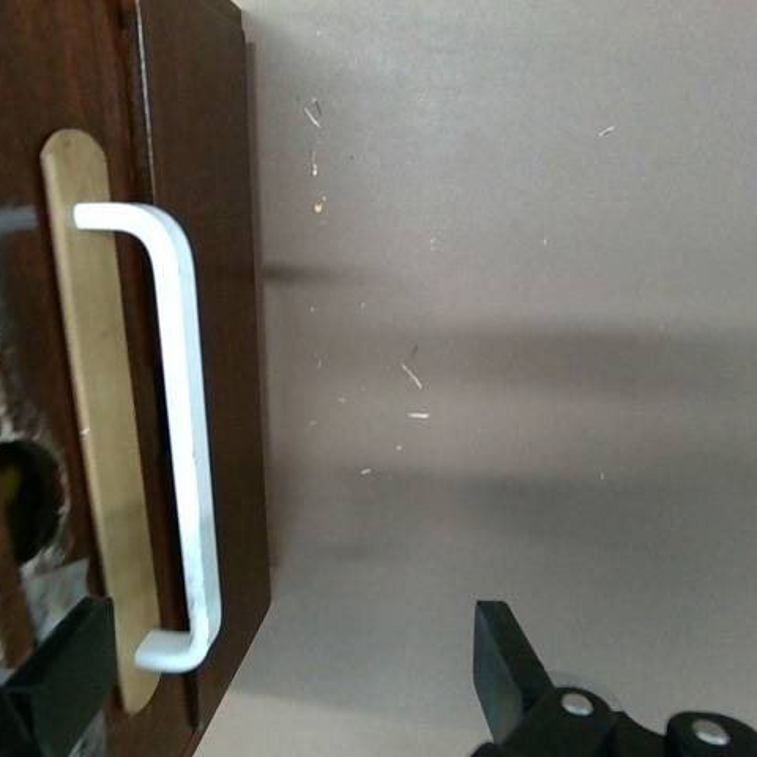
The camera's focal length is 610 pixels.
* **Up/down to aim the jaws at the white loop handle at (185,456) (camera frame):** up
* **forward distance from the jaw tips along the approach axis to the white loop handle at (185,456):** 33 mm
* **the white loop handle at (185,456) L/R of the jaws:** left
